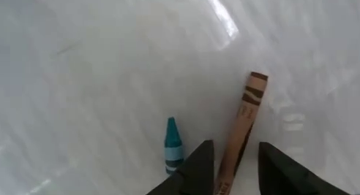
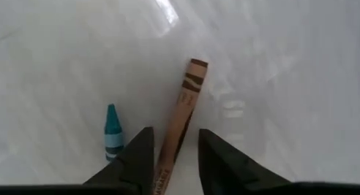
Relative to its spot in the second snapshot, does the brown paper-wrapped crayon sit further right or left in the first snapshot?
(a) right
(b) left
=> (a)
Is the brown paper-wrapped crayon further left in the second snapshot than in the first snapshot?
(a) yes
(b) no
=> (a)
